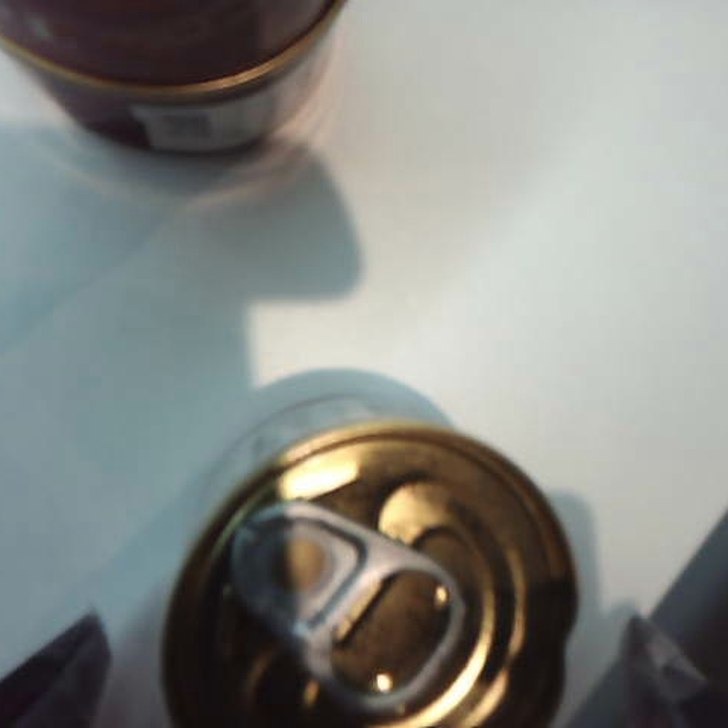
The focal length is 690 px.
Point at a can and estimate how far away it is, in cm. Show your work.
Position in the image: (378, 577)
Opposite edges: (187, 559), (571, 559)
Size in the image = 571 - 187 = 384 px
Physical size ≈ 4.8 cm
Depth = focal length × physical size / size in the image = 690 × 4.8 / 384 = 8.6 cm
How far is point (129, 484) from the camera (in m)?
0.112
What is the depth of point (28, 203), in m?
0.106
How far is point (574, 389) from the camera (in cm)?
13.1
